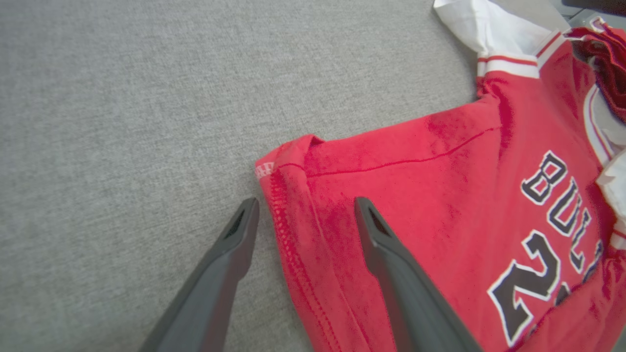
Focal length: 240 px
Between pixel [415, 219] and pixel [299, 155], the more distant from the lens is pixel [415, 219].
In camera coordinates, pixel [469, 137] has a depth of 15 cm.
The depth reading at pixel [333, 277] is 11 cm.
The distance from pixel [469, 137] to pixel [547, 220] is 10 cm.
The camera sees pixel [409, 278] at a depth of 7 cm.
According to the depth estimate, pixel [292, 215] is 11 cm from the camera.
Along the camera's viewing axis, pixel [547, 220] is 17 cm out.
